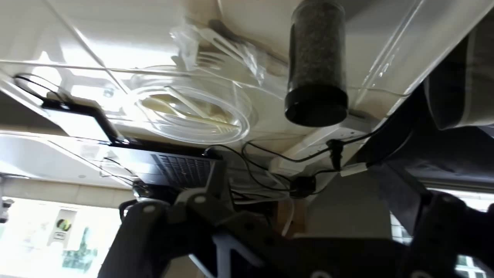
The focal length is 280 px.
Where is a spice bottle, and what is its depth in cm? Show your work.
Location: (318, 58)
Endpoints: (289, 63), (344, 63)
Apparent size = 344 - 289 = 55 px
Real size ≈ 3.8 cm
Distance = focal length × real size / apparent size = 280 × 3.8 / 55 = 19.3 cm
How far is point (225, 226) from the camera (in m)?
0.091
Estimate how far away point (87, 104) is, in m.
0.448
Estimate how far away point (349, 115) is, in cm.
37.5
